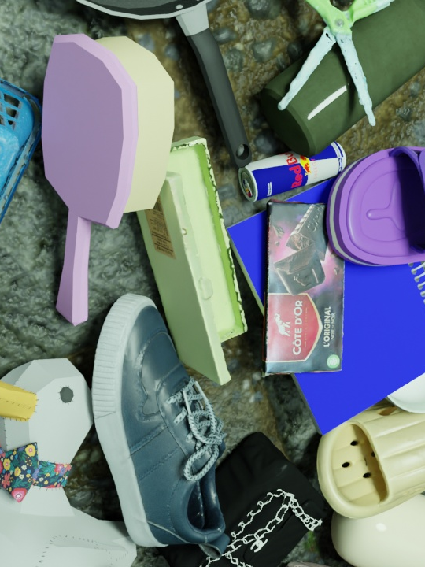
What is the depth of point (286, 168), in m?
0.619
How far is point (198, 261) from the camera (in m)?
0.559
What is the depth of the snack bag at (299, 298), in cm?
64.2
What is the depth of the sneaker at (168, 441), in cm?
60.3
